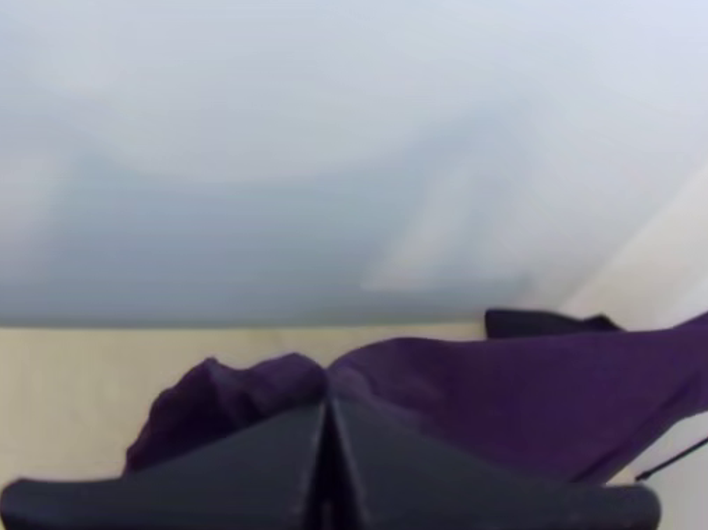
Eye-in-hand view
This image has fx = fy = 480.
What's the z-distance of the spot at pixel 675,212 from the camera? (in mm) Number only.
1021
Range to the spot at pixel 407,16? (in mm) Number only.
451
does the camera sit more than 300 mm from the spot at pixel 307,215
Yes.
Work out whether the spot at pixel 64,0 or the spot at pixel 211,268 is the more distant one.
spot at pixel 211,268
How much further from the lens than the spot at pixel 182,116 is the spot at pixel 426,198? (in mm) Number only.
237
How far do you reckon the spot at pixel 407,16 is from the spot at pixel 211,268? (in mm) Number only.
419
